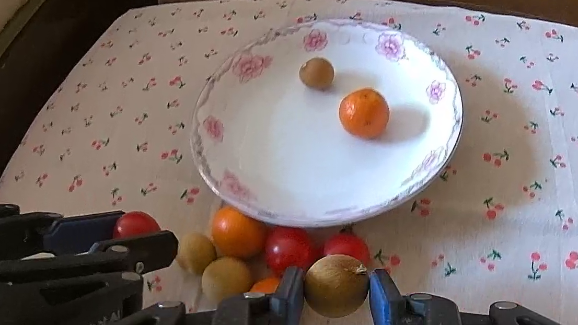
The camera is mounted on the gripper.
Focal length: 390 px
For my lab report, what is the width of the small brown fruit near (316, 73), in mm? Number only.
26
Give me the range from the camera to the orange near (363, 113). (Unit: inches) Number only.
9.8
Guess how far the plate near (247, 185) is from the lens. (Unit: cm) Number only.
24.7
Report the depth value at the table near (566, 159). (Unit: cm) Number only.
24.7
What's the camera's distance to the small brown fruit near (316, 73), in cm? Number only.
27.9
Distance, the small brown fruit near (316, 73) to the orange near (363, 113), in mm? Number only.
56
